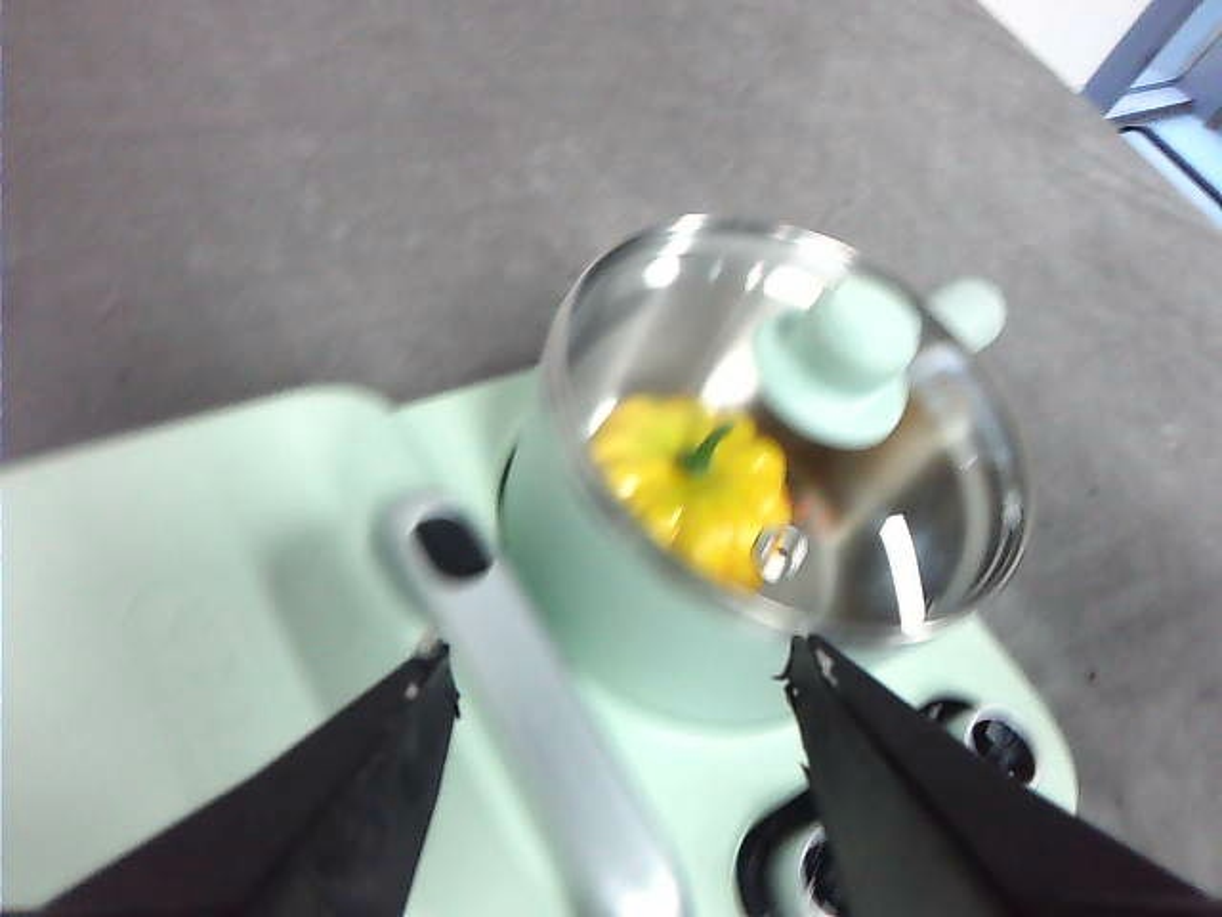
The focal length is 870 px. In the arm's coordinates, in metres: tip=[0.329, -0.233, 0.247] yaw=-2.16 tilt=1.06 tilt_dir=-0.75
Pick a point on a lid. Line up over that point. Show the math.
Lid: pixel (898, 518)
Spot straight below the gripper: (492, 886)
Gap right in the picture ≈ 0.134 m
Gap up in the picture ≈ 0.127 m
Picture right, in the arm's axes = (cos(yaw), sin(yaw)) = (cos(-2.16), sin(-2.16)) = (-0.556, -0.831)
Picture up, in the arm's axes = (-sin(yaw), cos(yaw)) = (0.831, -0.556)
Move = gap right × picture right + gap up × picture up = 0.134 × (-0.556, -0.831) + 0.127 × (0.831, -0.556) = (0.031, -0.182) m
Goal = tip + move = (0.329, -0.233) + (0.031, -0.182) = (0.360, -0.415) m
Distance to move = √(0.031² + (-0.182)²) = 0.185 m
Lined up to begin with (within 0.02 m)? 0.185 ≥ 0.02, so no
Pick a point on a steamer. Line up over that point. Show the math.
Steamer: pixel (621, 665)
Spot straight below the gripper: (492, 886)
Gap right in the picture ≈ 0.036 m
Gap up in the picture ≈ 0.067 m
Picture right, in the arm's axes = (cos(yaw), sin(yaw)) = (cos(-2.16), sin(-2.16)) = (-0.556, -0.831)
Picture up, in the arm's axes = (-sin(yaw), cos(yaw)) = (0.831, -0.556)
Move = gap right × picture right + gap up × picture up = 0.036 × (-0.556, -0.831) + 0.067 × (0.831, -0.556) = (0.036, -0.067) m
Goal = tip + move = (0.329, -0.233) + (0.036, -0.067) = (0.365, -0.300) m
Distance to move = √(0.036² + (-0.067)²) = 0.076 m
Lined up to begin with (within 0.02 m)? 0.076 ≥ 0.02, so no
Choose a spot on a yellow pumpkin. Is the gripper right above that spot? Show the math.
Yellow pumpkin: pixel (692, 480)
Spot straight below the gripper: (492, 886)
Gap right in the picture ≈ 0.052 m
Gap up in the picture ≈ 0.122 m
Picture right, in the arm's axes = (cos(yaw), sin(yaw)) = (cos(-2.16), sin(-2.16)) = (-0.556, -0.831)
Picture up, in the arm's axes = (-sin(yaw), cos(yaw)) = (0.831, -0.556)
Move = gap right × picture right + gap up × picture up = 0.052 × (-0.556, -0.831) + 0.122 × (0.831, -0.556) = (0.072, -0.111) m
Goal = tip + move = (0.329, -0.233) + (0.072, -0.111) = (0.401, -0.344) m
Distance to move = √(0.072² + (-0.111)²) = 0.132 m
Lined up (within 0.02 m)? 0.132 ≥ 0.02, so no
